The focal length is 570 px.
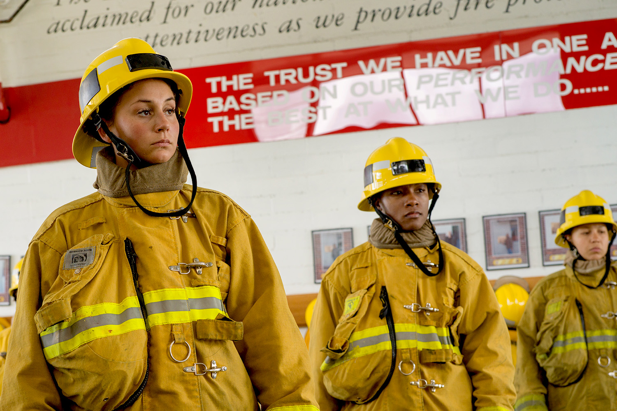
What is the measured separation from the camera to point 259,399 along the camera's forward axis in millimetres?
1724

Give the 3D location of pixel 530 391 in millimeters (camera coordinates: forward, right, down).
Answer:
(4090, 1608, 1343)

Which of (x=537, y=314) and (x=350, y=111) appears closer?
(x=537, y=314)

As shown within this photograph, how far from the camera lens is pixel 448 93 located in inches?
196

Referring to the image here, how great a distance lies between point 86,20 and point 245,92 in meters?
1.89

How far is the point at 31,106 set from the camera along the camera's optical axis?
5.55 metres

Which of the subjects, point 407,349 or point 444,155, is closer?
point 407,349

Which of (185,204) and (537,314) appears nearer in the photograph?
(185,204)

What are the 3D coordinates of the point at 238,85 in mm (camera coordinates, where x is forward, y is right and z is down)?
(5277, -651, -1119)

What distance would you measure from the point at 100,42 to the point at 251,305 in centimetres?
472

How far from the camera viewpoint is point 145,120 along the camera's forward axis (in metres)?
1.77

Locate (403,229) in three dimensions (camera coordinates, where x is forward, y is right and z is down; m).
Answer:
(2.99, 0.50, 0.13)

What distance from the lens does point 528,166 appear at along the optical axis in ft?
16.3

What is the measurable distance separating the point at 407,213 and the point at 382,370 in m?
0.83

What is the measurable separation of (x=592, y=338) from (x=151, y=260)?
3.44m

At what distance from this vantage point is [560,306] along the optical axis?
4.09m

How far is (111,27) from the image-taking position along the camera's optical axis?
18.5 ft

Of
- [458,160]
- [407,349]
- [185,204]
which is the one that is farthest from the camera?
[458,160]

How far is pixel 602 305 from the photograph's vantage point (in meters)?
4.01

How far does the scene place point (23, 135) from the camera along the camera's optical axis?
5.54 metres

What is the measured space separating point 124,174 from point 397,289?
61.1 inches

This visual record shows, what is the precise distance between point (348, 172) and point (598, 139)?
218cm

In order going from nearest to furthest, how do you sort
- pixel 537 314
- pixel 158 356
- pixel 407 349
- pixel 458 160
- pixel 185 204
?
pixel 158 356
pixel 185 204
pixel 407 349
pixel 537 314
pixel 458 160
